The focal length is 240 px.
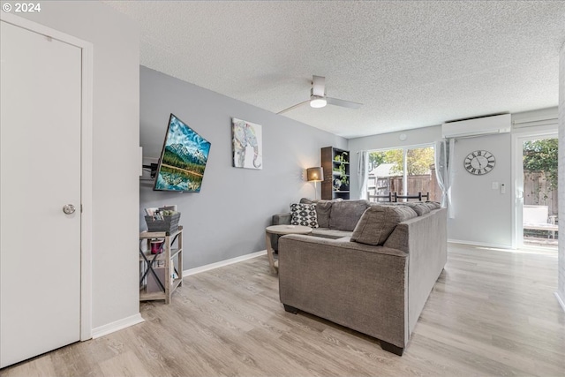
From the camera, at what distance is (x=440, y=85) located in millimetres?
3223

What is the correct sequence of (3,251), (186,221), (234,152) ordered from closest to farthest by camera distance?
(3,251), (186,221), (234,152)

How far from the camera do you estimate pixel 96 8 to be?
1.80m

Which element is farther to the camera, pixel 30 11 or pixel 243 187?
pixel 243 187

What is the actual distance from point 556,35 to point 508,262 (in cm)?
299

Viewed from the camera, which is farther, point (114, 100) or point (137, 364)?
point (114, 100)

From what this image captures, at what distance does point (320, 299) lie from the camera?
6.14 ft

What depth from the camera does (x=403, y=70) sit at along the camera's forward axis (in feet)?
9.27

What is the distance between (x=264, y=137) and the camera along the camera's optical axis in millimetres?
4219

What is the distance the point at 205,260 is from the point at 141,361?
178cm

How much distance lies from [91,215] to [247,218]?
2.33 m

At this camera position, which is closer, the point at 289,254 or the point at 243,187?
the point at 289,254

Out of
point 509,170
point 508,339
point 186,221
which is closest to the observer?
point 508,339

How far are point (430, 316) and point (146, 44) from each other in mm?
3606

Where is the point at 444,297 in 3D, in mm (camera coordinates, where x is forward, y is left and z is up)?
(2396, -1623, -1088)

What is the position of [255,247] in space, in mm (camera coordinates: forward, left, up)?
(4035, 454, -998)

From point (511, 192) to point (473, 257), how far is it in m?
1.70

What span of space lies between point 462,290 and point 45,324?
362cm

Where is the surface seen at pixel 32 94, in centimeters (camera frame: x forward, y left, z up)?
(153, 160, 60)

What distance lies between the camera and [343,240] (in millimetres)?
1886

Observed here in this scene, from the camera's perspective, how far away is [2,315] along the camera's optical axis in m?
1.43

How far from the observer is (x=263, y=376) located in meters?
1.37

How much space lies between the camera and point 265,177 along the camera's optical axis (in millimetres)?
4234
